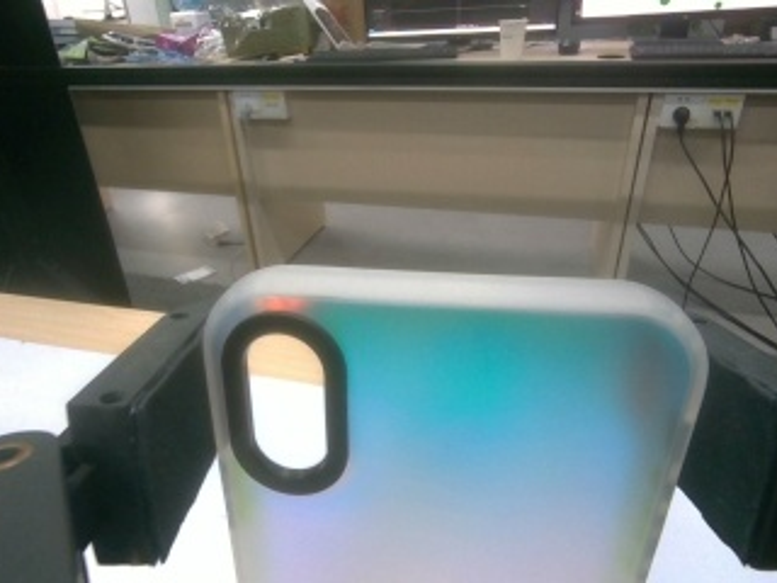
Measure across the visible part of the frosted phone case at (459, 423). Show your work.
Physical size ≈ 7.1 cm
Opposite edges: (214, 423), (693, 423)
Apparent size = 693 - 214 = 479 px
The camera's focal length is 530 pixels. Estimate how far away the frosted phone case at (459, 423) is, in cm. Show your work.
Depth = focal length × physical size / apparent size = 530 × 7.1 / 479 = 7.9 cm
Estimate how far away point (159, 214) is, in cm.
261.4
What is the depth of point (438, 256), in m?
2.12
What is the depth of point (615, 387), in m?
0.07
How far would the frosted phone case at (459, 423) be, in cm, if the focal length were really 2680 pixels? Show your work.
Depth = focal length × physical size / apparent size = 2680 × 7.1 / 479 = 39.7 cm
